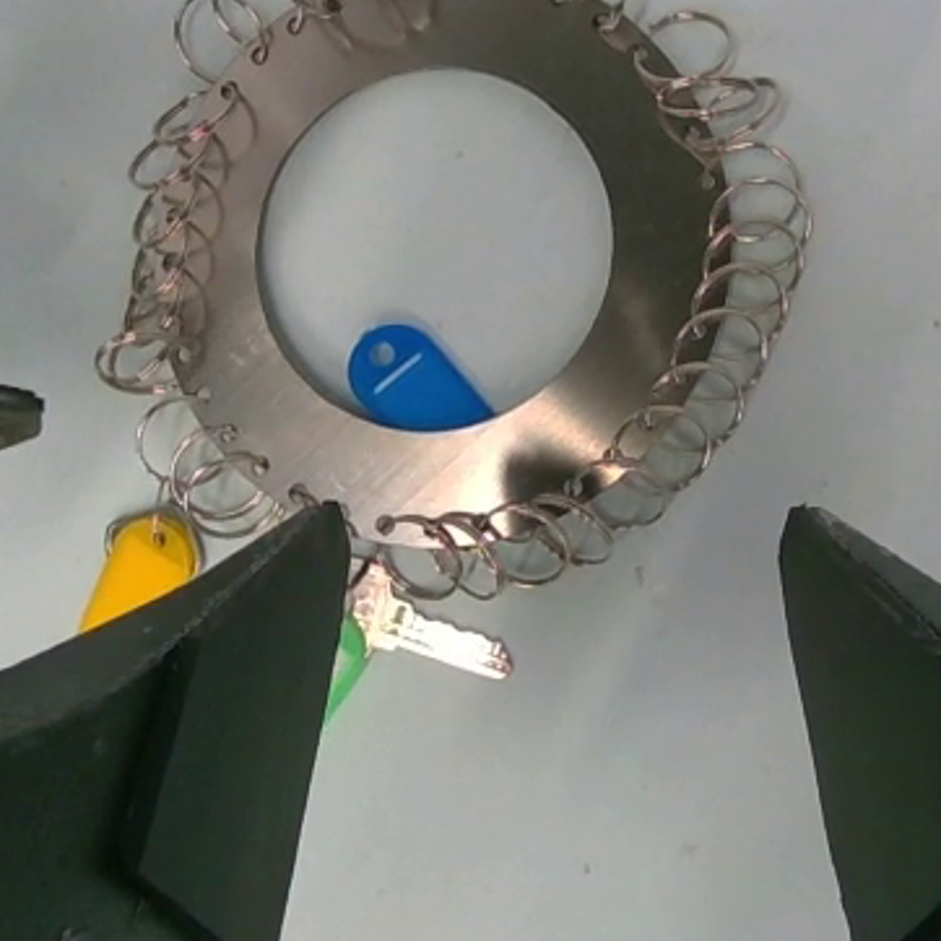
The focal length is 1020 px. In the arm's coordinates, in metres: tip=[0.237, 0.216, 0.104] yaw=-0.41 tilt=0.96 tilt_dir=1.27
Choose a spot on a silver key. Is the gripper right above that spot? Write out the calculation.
Silver key: pixel (393, 627)
Where the gripper would land: (628, 510)
Error right in the picture ≈ -0.057 m
Error up in the picture ≈ -0.028 m
Picture right, in the arm's axes = (cos(yaw), sin(yaw)) = (cos(-0.41), sin(-0.41)) = (0.917, -0.399)
Picture up, in the arm's axes = (-sin(yaw), cos(yaw)) = (0.399, 0.917)
Move = error right * picture right + error up * picture up = -0.057 * (0.917, -0.399) + (-0.028) * (0.399, 0.917) = (-0.063, -0.003) m
Target = tip + move = (0.237, 0.216) + (-0.063, -0.003) = (0.174, 0.213) m
Length of the move = sqrt((-0.063)^2 + (-0.003)^2) = 0.063 m
Lined up (within 0.02 m)? 0.063 >= 0.02, so no
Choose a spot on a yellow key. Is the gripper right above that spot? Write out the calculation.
Yellow key: pixel (152, 549)
Where the gripper would land: (628, 510)
Error right in the picture ≈ -0.117 m
Error up in the picture ≈ -0.009 m
Picture right, in the arm's axes = (cos(yaw), sin(yaw)) = (cos(-0.41), sin(-0.41)) = (0.917, -0.399)
Picture up, in the arm's axes = (-sin(yaw), cos(yaw)) = (0.399, 0.917)
Move = error right * picture right + error up * picture up = -0.117 * (0.917, -0.399) + (-0.009) * (0.399, 0.917) = (-0.111, 0.038) m
Target = tip + move = (0.237, 0.216) + (-0.111, 0.038) = (0.126, 0.254) m
Length of the move = sqrt((-0.111)^2 + 0.038^2) = 0.117 m
Lined up (within 0.02 m)? 0.117 >= 0.02, so no
